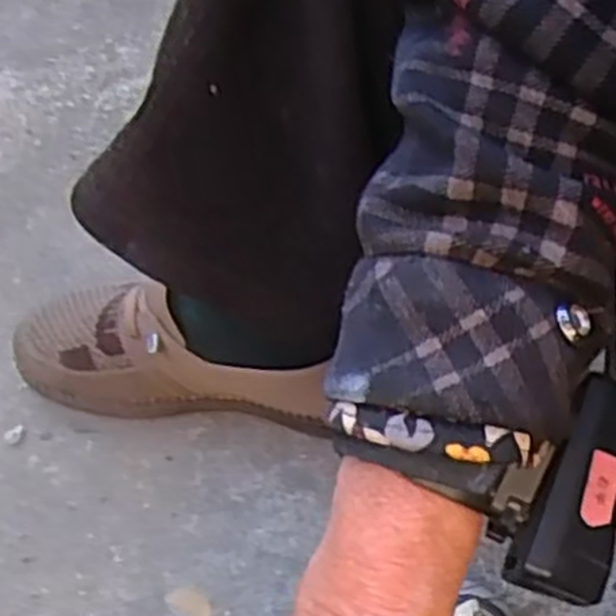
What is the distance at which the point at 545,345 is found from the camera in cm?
24.4

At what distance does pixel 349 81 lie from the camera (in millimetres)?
351

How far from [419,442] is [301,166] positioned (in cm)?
16.4

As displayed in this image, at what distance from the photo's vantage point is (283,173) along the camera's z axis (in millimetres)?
374

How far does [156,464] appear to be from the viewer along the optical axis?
50.4cm

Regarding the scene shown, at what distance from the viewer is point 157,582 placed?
461mm

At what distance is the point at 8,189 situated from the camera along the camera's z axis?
2.094 feet

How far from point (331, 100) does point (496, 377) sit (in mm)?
159

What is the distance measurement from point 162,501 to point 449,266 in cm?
29.1

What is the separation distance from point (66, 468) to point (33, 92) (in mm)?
313

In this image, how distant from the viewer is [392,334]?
0.25m

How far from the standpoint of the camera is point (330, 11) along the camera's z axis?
0.34 meters

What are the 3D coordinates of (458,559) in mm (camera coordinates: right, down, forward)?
(43, 72, 251)

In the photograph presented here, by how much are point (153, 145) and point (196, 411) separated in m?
0.19

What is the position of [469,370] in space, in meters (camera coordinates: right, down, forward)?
(0.044, 0.017, 0.241)

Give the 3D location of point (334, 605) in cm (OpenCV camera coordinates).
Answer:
(0.8, 8.5, 25.3)

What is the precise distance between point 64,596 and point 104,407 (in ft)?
0.34

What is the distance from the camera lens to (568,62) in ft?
0.78
